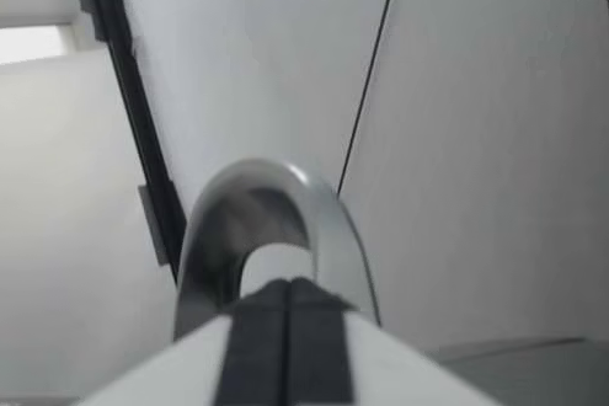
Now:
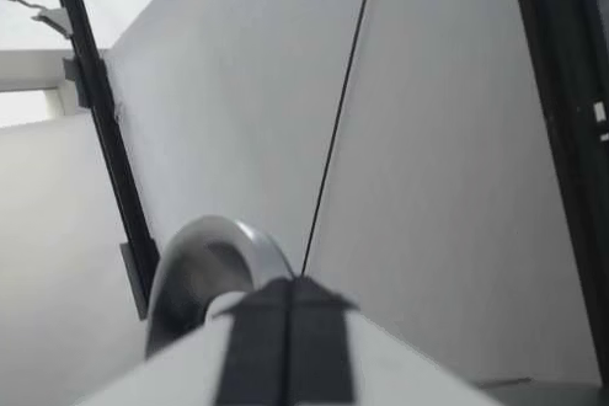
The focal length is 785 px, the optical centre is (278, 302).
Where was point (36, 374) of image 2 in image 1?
[53, 320]
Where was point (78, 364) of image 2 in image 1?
[96, 310]
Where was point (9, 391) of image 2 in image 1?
[26, 337]
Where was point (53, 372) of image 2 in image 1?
[71, 317]
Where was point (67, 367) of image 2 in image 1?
[85, 312]
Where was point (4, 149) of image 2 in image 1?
[17, 86]
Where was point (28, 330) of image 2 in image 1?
[45, 275]
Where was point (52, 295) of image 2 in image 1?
[69, 239]
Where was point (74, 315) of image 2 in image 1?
[91, 260]
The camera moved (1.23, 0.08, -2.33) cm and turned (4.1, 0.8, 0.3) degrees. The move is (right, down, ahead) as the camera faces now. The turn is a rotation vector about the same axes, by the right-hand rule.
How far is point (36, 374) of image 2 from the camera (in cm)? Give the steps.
Match in image 1: (53, 320)
Lens distortion: small
Without the rotation = (53, 320) rotated by (-4.1, -0.8, -0.3) degrees = (40, 378)
Parallax in x = 40 - 36 = 4 px, too small to triangulate
Estimated depth ~ 83.5 cm
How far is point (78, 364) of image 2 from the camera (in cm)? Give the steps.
Match in image 1: (96, 310)
Lens distortion: small
Without the rotation = (96, 310) rotated by (-4.1, -0.8, -0.3) degrees = (84, 367)
Parallax in x = 84 - 78 = 6 px, too small to triangulate
Estimated depth ~ 84.8 cm
